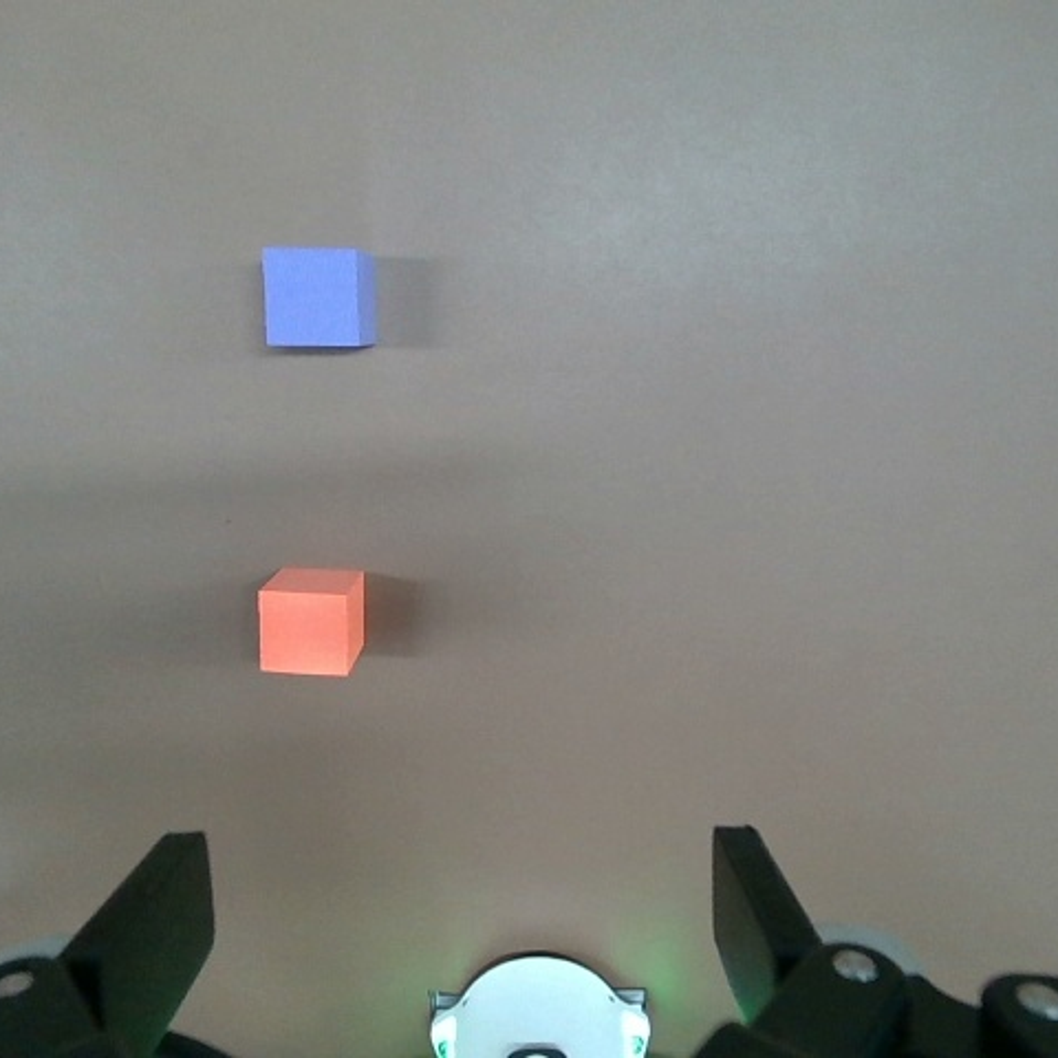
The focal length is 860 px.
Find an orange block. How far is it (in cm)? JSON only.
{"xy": [309, 607], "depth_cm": 58.8}
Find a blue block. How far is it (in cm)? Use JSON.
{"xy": [320, 287], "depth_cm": 53.3}
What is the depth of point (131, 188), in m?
0.58
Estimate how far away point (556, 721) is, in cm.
67.2
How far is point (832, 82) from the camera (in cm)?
55.4
